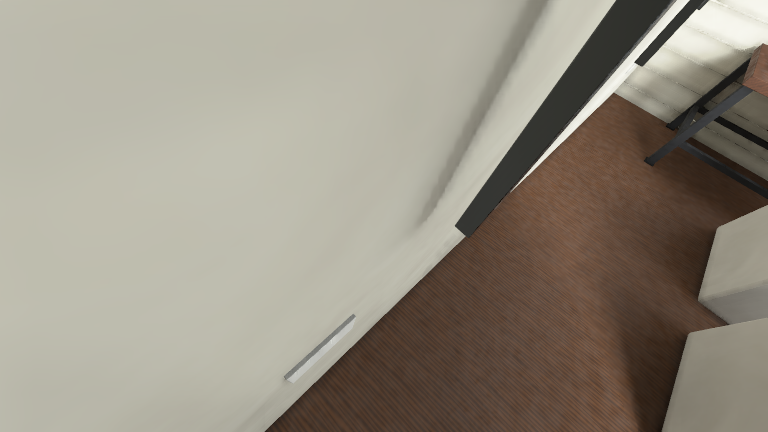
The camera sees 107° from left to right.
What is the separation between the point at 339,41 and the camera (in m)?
0.115

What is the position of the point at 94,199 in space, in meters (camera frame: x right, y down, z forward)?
(-0.091, -0.005, 0.090)

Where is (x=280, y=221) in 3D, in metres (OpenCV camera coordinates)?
(-0.063, 0.003, 0.174)

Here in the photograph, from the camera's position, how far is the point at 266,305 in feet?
0.818

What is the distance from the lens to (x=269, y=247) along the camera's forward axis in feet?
0.610

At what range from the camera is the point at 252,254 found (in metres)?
0.177

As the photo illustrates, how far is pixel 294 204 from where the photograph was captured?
0.172 metres

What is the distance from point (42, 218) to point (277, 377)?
1.746 feet

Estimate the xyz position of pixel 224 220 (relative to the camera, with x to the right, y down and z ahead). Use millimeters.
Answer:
(-77, 2, 138)

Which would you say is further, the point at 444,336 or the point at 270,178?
the point at 444,336

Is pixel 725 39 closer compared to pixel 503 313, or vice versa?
pixel 503 313

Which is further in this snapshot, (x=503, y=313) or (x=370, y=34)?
(x=503, y=313)

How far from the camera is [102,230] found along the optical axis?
0.099 m

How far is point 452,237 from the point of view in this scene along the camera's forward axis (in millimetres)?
1132

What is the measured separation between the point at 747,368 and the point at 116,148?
2097 mm

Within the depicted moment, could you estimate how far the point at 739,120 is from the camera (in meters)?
2.551

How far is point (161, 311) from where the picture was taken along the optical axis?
152 millimetres

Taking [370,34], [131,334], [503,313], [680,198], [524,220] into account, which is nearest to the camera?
[370,34]

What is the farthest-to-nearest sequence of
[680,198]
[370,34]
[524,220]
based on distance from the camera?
1. [680,198]
2. [524,220]
3. [370,34]

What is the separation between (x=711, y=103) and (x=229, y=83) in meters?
4.083

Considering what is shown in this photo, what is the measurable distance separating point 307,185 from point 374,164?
0.200 feet

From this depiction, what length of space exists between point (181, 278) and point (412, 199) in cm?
25.1

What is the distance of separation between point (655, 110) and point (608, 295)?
245.8cm
